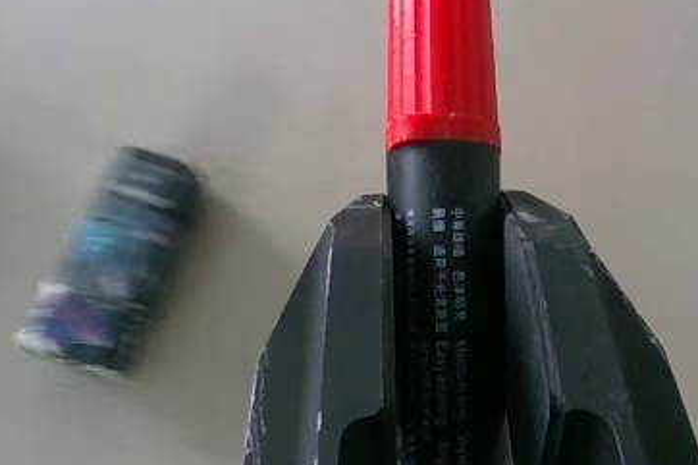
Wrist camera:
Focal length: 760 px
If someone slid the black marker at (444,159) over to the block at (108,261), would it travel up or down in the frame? down
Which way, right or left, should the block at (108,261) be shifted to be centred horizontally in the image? right
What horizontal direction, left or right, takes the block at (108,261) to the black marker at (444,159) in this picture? right
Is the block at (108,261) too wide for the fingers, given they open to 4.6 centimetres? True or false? false
